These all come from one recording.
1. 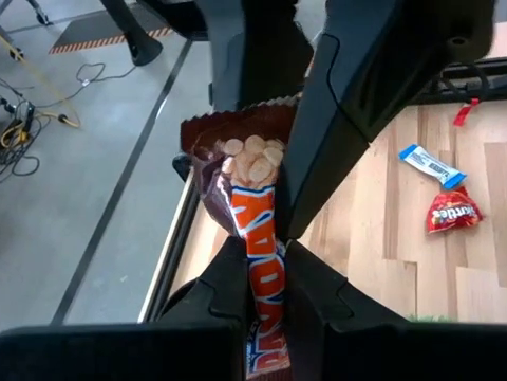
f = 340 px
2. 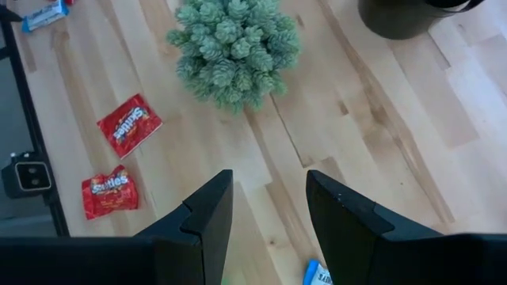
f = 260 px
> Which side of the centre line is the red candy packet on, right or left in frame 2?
left
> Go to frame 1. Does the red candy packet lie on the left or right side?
right
